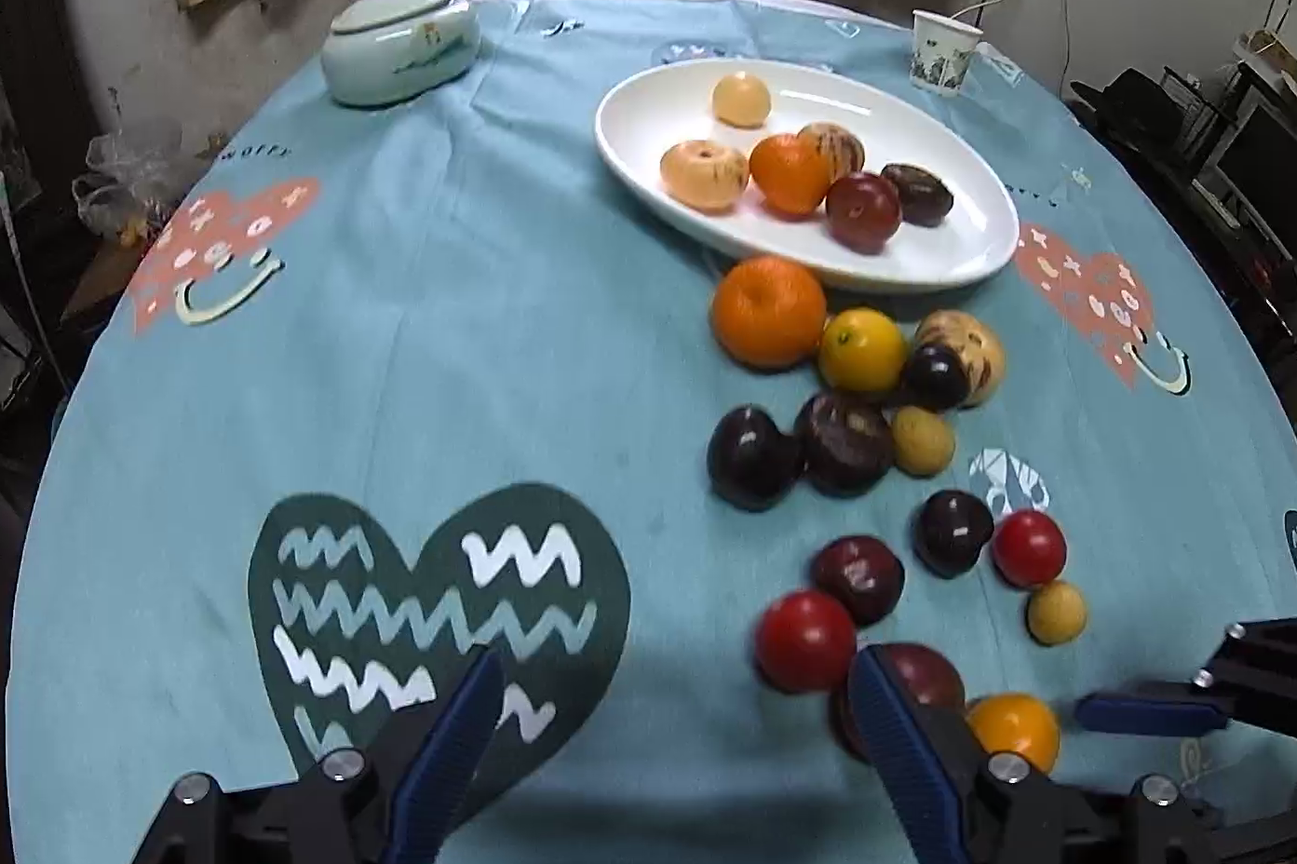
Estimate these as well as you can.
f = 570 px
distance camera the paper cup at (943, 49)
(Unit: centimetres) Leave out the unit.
36.9
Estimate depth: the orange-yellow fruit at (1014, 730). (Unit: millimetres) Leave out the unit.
148
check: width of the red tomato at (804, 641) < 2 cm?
no
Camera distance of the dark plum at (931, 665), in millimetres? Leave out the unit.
157
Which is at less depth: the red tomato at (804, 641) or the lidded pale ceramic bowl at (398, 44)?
red tomato
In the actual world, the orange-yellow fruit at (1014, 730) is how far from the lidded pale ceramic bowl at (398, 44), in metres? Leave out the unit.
0.529
